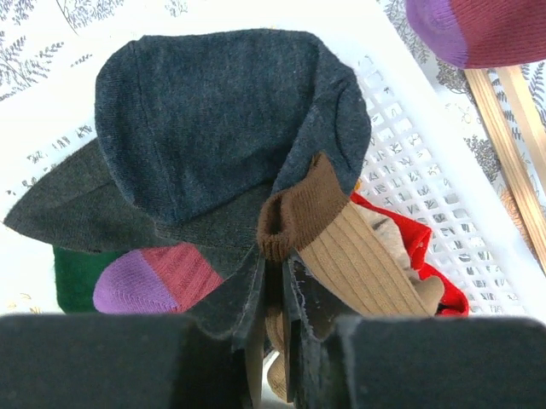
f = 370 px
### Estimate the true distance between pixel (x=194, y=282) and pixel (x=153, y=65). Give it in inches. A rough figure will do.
4 inches

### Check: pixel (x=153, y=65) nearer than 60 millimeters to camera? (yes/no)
No

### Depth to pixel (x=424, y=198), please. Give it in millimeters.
226 millimeters

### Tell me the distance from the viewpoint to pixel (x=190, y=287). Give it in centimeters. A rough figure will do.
20 centimeters

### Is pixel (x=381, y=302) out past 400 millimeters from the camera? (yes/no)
No

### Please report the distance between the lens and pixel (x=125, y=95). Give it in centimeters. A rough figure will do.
15 centimeters

